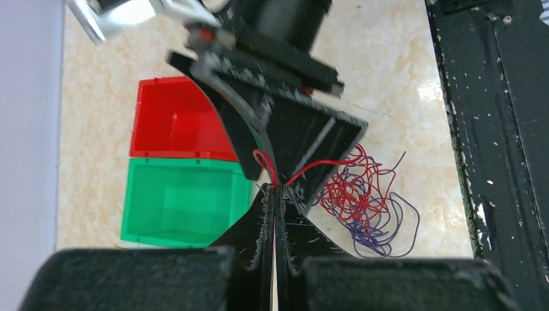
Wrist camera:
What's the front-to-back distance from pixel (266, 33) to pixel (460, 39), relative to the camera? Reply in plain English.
The range offset of pixel (460, 39) beyond pixel (266, 33) is 22.3 centimetres.

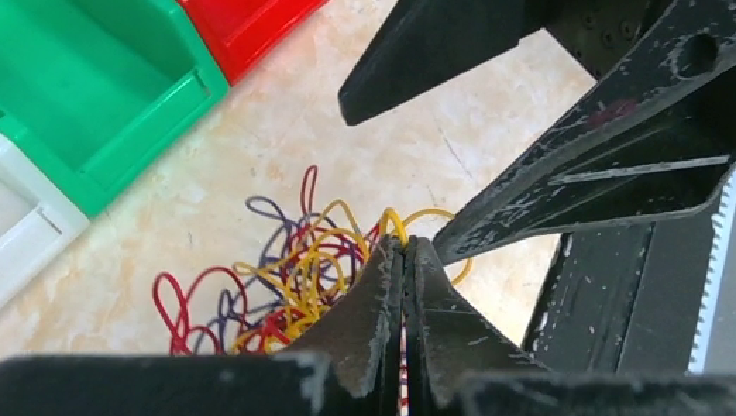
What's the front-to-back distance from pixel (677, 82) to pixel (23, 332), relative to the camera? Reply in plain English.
The range offset of pixel (23, 332) beyond pixel (677, 82) is 24.5 centimetres.

